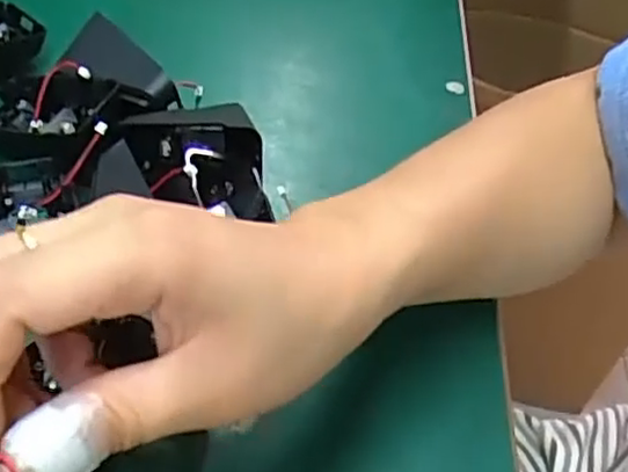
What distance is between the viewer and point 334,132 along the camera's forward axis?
1.343 ft

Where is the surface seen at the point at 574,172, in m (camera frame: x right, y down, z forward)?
(0.104, -0.025, 0.312)

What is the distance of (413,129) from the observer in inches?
16.59

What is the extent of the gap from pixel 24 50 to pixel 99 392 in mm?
274

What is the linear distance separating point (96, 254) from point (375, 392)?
0.516 ft

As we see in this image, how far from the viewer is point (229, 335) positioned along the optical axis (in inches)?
7.32

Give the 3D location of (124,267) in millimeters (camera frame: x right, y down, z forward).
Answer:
(-44, 8, 173)

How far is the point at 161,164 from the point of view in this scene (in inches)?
14.25

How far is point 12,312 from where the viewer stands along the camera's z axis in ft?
0.528

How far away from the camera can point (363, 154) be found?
1.321 ft

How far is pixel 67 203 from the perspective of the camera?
336 mm

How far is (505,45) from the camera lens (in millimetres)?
1043

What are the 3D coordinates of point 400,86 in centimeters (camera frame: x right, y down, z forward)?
(4.9, -8.5, 44.4)

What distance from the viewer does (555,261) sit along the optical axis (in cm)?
32.3

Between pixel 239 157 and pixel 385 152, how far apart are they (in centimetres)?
10.0
